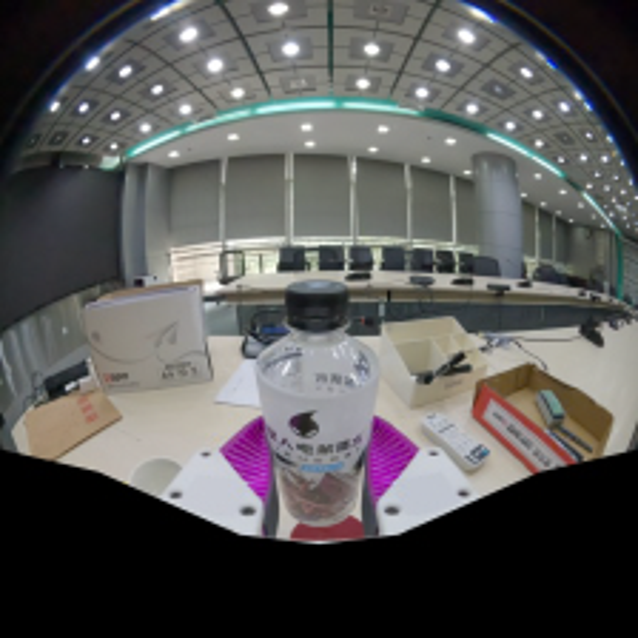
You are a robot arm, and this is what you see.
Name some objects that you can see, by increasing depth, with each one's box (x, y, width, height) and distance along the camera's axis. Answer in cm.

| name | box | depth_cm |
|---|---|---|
| white cup | [128, 459, 54, 37] | 19.3 |
| white remote control | [422, 413, 68, 60] | 28.1 |
| white cardboard box | [85, 285, 129, 108] | 44.8 |
| white paper sheet | [216, 362, 43, 45] | 51.4 |
| white storage box | [379, 316, 108, 91] | 53.7 |
| black office chair | [473, 256, 28, 20] | 296.5 |
| black office chair | [276, 248, 32, 25] | 448.6 |
| black office chair | [319, 245, 26, 26] | 473.7 |
| black office chair | [382, 248, 22, 23] | 503.8 |
| black office chair | [350, 245, 23, 26] | 506.9 |
| black office chair | [410, 248, 23, 25] | 530.1 |
| black office chair | [436, 251, 20, 22] | 545.9 |
| black office chair | [459, 253, 17, 20] | 546.1 |

